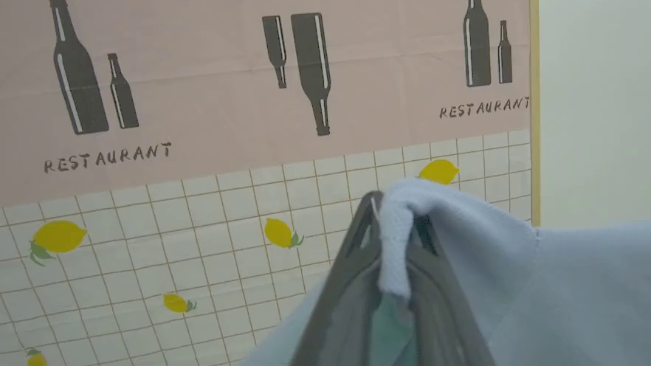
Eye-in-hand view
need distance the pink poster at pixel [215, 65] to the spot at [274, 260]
Approximately 0.314m.

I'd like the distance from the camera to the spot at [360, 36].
Approximately 0.542m.

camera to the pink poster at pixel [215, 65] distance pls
Approximately 0.533m.

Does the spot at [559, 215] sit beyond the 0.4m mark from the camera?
Yes.

